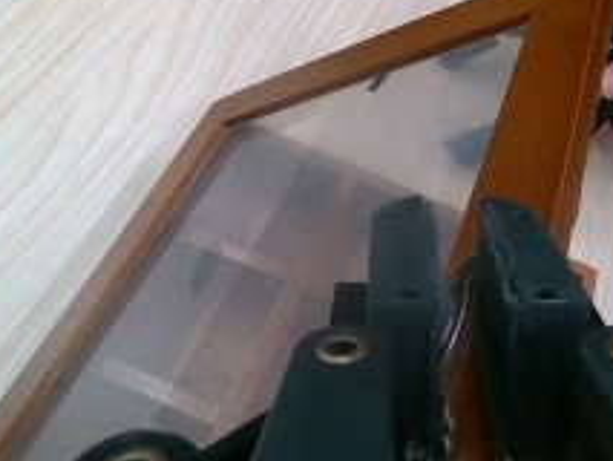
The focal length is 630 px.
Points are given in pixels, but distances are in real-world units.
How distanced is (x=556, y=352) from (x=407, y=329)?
0.062ft

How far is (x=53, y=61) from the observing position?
0.387 metres

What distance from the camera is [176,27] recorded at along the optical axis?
414 millimetres

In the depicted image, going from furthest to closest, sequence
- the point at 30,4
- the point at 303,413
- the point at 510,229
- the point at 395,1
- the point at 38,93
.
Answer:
the point at 395,1 → the point at 30,4 → the point at 38,93 → the point at 510,229 → the point at 303,413

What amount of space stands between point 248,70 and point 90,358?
8.24 inches

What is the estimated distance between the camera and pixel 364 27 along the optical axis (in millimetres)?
437

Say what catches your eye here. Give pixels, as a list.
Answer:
- pane (358, 154)

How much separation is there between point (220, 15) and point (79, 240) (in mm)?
185

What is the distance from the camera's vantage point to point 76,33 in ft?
1.313

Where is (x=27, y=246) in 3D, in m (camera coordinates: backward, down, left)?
(-0.325, 0.007, 0.134)

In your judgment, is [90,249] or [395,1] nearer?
[90,249]

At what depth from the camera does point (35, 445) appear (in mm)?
255

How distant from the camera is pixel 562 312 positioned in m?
0.073

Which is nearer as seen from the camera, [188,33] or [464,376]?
[464,376]

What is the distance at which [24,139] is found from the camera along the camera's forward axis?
1.168 ft

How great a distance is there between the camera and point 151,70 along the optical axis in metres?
0.392

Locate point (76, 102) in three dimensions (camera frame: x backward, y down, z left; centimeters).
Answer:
(-37.3, -7.3, 12.9)
